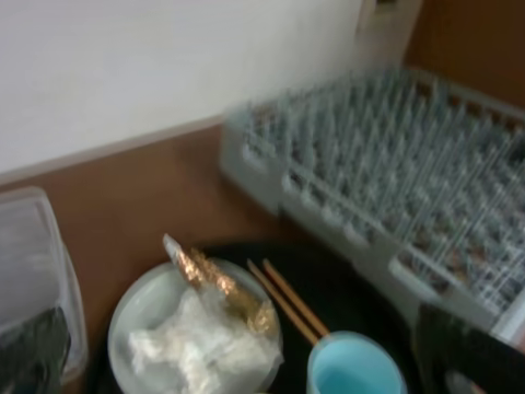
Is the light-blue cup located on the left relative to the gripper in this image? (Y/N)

N.

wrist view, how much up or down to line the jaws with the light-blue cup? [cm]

down: 21.9

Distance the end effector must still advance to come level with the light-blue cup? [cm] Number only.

15.8

